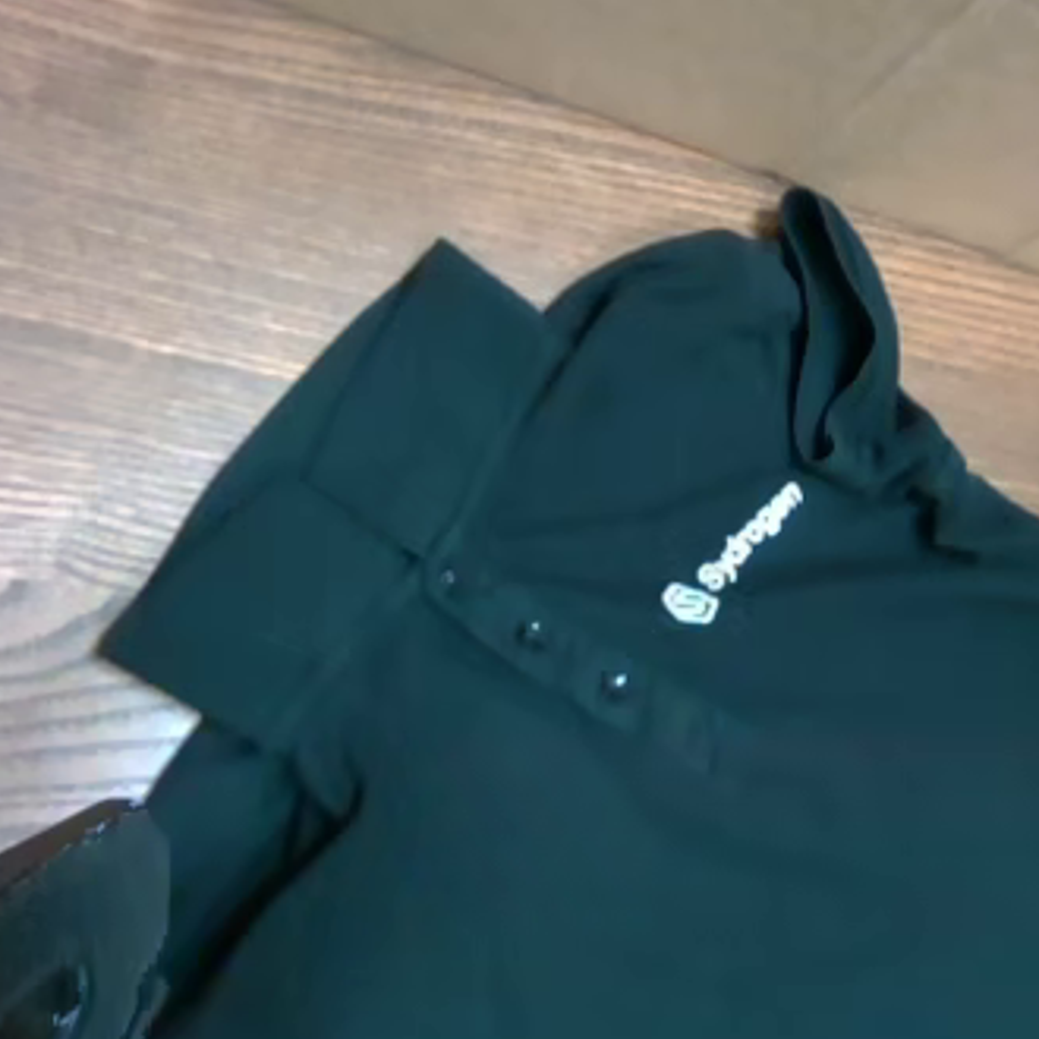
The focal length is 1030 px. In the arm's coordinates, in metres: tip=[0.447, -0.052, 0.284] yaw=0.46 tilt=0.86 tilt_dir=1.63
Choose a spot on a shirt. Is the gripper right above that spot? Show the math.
Shirt: at (905, 750)
Going straight down, the gripper lands at: (290, 832)
Error right in the image ≈ 0.256 m
Error up in the image ≈ 0.038 m
Image right, in the arm's axes = (cos(yaw), sin(yaw)) = (cos(0.46), sin(0.46)) = (0.896, 0.444)
Image up, in the arm's axes = (-sin(yaw), cos(yaw)) = (-0.444, 0.896)
Move = error right × image right + error up × image up = 0.256 × (0.896, 0.444) + 0.038 × (-0.444, 0.896) = (0.213, 0.148) m
Goal = tip + move = (0.447, -0.052) + (0.213, 0.148) = (0.660, 0.096) m
Distance to move = √(0.213² + 0.148²) = 0.259 m
Lined up (within 0.02 m)? 0.259 ≥ 0.02, so no
